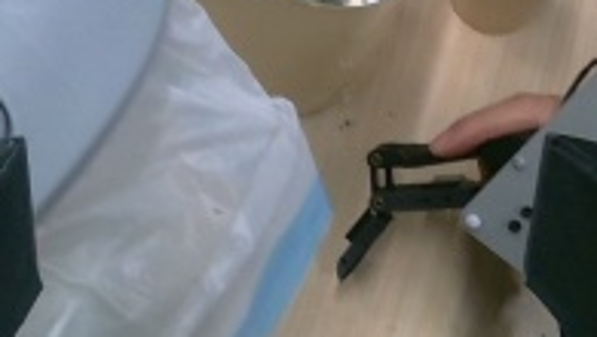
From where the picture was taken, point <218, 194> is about 0.151 meters away.
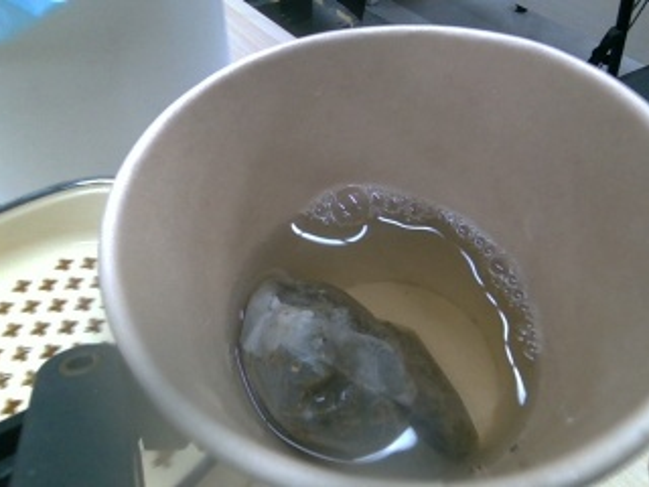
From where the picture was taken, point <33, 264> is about 0.198 meters away.
